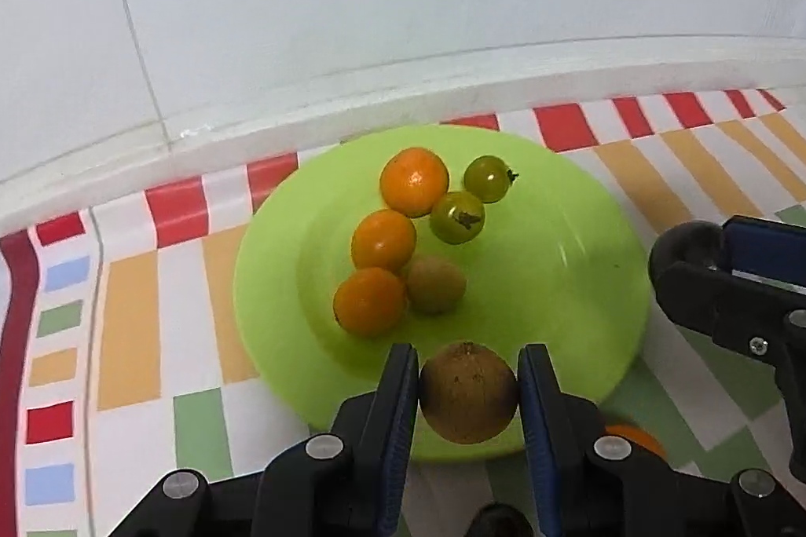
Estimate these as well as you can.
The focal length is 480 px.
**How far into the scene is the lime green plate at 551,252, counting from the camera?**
Roughly 269 mm from the viewpoint.

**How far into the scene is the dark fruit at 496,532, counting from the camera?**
Roughly 154 mm from the viewpoint.

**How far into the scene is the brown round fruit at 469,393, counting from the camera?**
Roughly 107 mm from the viewpoint.

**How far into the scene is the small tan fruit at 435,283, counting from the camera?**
Roughly 229 mm from the viewpoint.

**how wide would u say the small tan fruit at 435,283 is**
About 30 mm, judging by the image.

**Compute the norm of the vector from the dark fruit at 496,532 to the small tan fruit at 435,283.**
That's roughly 118 mm.

